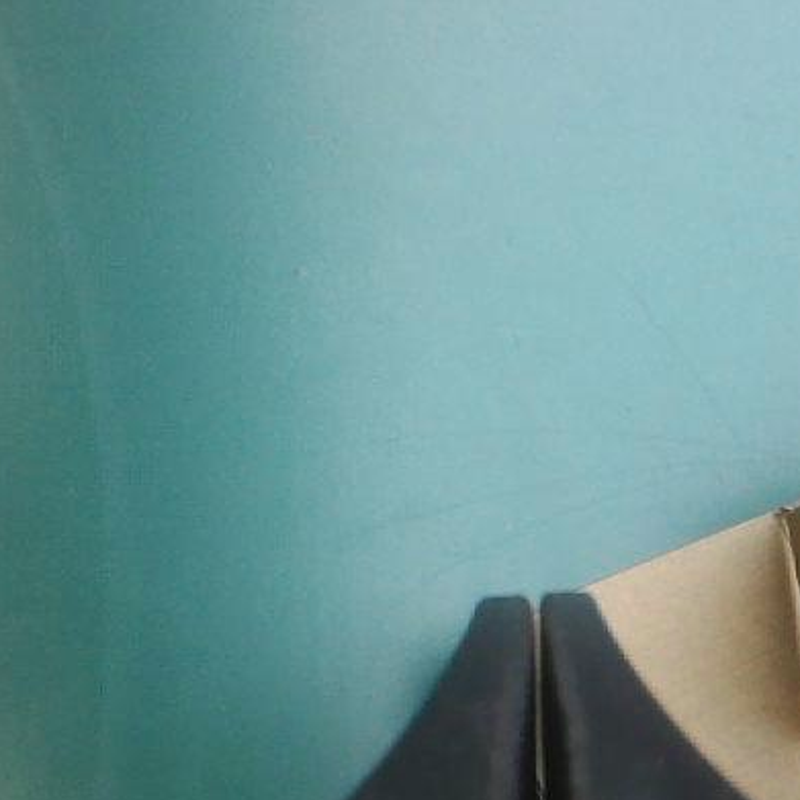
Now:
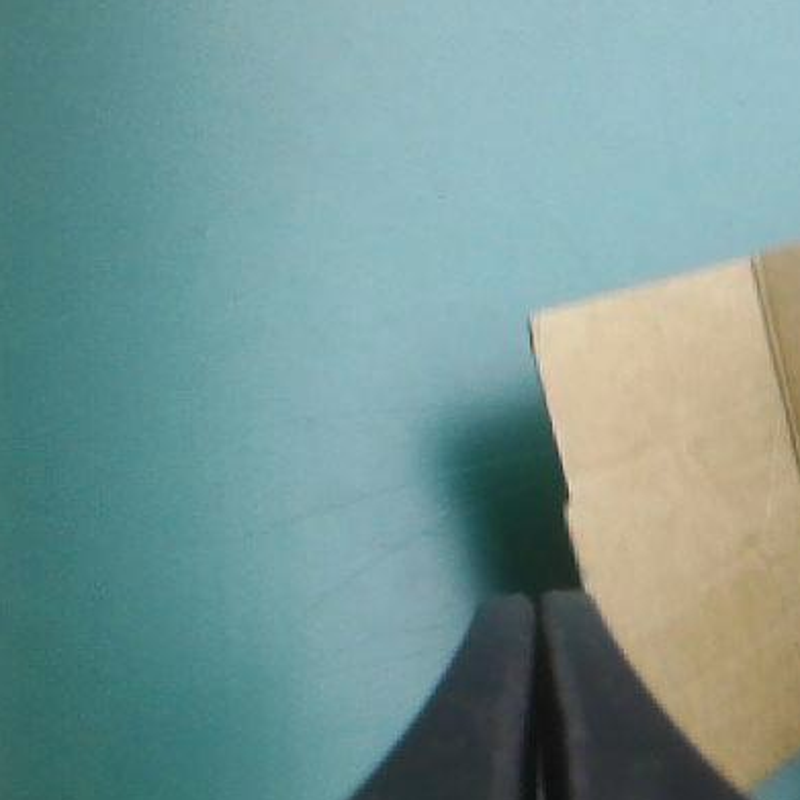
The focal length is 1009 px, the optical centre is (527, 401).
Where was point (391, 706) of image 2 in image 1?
hidden
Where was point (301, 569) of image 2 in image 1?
[381, 575]
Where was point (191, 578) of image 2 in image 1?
[283, 579]
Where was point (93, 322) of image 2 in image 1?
[204, 352]
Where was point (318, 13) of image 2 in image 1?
[404, 82]
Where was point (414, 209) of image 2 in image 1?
[487, 253]
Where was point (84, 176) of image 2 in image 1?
[200, 227]
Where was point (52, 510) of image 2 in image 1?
[165, 516]
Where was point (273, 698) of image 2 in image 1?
[353, 690]
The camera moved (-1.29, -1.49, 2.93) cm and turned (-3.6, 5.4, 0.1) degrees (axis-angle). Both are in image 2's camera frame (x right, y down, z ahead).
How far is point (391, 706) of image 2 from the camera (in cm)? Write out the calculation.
Same point in image 1: hidden, so can't triangulate
Depth by eye ~ 32.6 cm
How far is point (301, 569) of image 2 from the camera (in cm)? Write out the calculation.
Same point in image 1: (381, 575)
Lens distortion: small
Corrected for the turn = (381, 575) rotated by (3.6, -5.4, -0.1) degrees = (284, 513)
Shift in y = 513 - 569 = -56 px
Pixels from centre = 513 - 401 = 112 px
Depth = (focal length * move down - pixels from centre * move ahead) / shift = (1009 * (-1.49) - 112 * 2.93) / (-56) = (-1503.41 - 328.16) / (-56) = -1831.57 / (-56) = 32.7 cm
